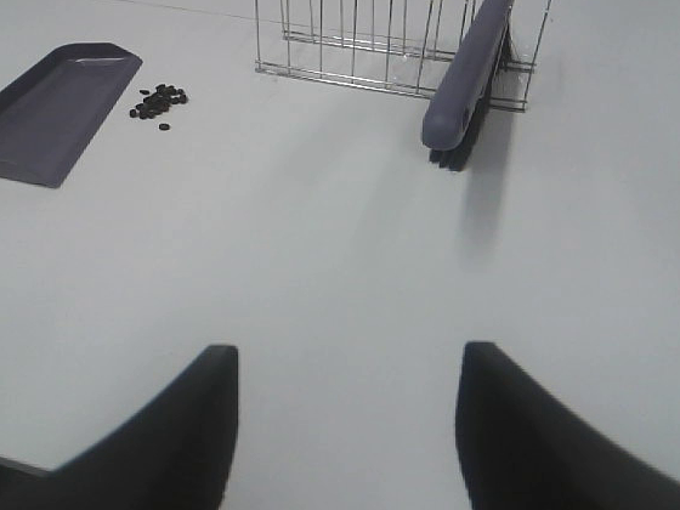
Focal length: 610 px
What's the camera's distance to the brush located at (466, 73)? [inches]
17.6 inches

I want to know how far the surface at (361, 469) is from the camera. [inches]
14.6 inches

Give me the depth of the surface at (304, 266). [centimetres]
47.5 centimetres

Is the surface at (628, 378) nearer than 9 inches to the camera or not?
no

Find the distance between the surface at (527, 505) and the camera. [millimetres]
86 millimetres

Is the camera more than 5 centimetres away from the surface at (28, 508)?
yes

